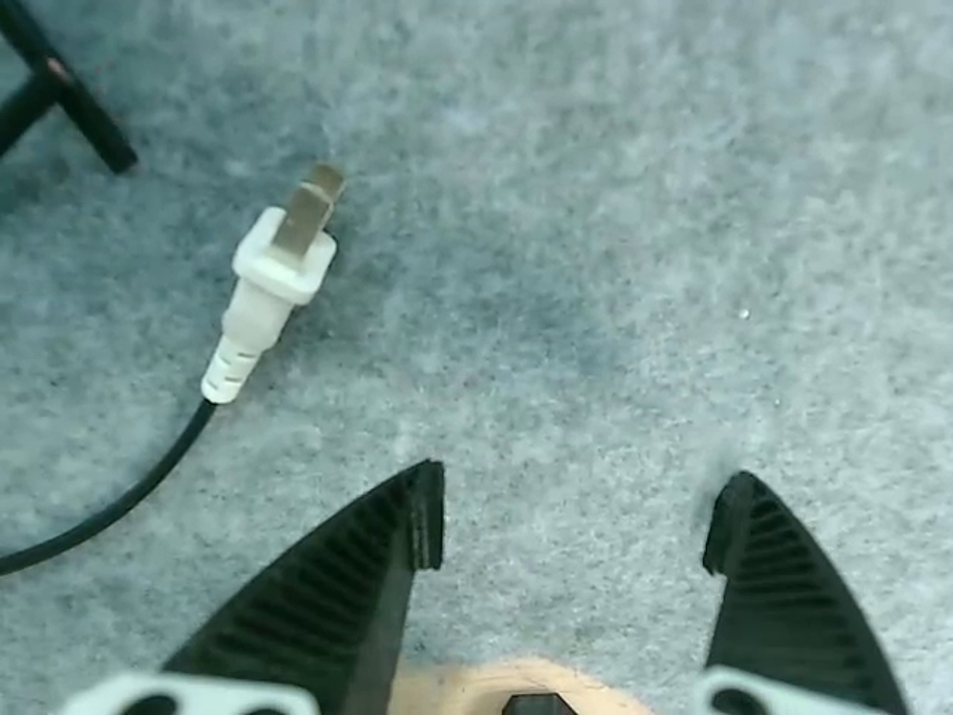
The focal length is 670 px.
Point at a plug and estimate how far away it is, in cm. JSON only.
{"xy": [286, 253], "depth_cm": 11.4}
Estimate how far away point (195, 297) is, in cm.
13.7
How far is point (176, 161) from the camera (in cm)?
12.5
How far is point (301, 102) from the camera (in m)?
0.120
